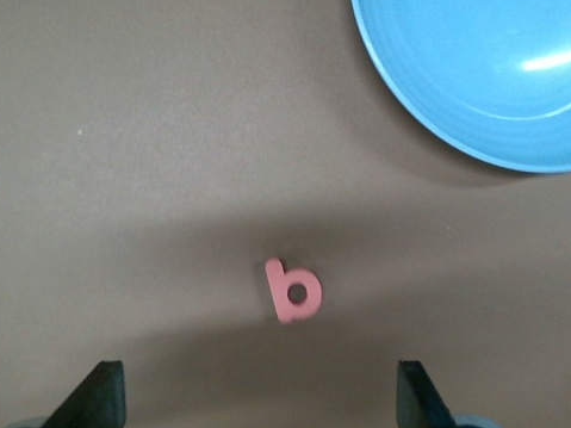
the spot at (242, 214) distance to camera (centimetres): 23.6
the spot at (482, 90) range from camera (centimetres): 24.0
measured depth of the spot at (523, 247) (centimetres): 25.3
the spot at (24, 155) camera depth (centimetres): 22.3
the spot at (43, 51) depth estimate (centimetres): 22.1
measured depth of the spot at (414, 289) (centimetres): 24.8
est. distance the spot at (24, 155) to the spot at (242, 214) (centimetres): 10.9
